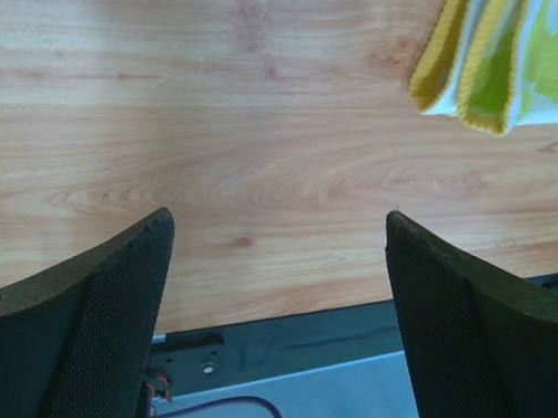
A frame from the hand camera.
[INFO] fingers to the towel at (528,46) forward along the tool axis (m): 0.124
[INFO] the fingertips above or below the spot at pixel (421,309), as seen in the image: above
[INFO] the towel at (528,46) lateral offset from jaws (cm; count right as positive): 13.8
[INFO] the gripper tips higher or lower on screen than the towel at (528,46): lower
